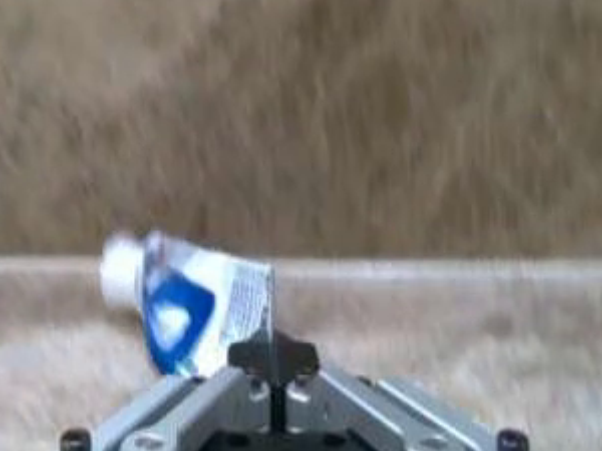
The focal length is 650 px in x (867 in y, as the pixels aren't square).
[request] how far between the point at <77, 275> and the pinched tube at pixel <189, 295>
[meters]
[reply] 0.093 m
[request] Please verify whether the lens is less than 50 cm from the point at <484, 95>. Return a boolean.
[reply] True
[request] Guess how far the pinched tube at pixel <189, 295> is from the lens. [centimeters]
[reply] 28.4 cm
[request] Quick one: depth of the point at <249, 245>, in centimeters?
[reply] 34.3 cm
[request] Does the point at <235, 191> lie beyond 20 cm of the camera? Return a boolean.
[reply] True
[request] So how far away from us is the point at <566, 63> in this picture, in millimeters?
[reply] 306 mm
